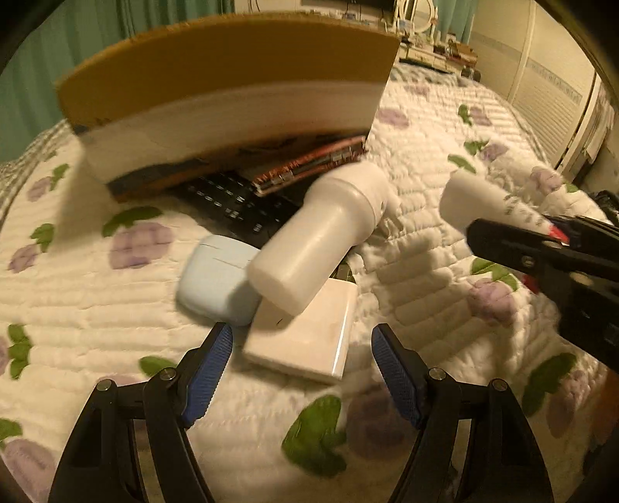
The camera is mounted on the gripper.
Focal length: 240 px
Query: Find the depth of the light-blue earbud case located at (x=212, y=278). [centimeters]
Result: 12.0
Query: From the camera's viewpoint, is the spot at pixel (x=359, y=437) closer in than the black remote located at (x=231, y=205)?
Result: yes
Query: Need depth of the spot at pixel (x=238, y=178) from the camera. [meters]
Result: 0.161
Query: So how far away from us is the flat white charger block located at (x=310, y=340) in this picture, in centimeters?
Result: 10.7
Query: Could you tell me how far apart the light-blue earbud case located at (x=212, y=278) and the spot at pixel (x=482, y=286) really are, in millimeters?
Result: 175
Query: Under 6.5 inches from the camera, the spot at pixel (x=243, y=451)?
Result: yes
